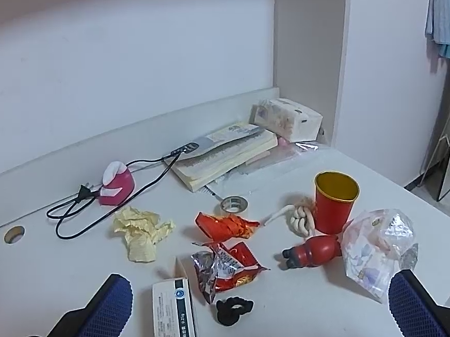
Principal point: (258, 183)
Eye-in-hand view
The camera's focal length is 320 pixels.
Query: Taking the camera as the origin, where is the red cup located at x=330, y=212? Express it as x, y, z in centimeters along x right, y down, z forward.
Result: (10.7, 3.0, 46.1)
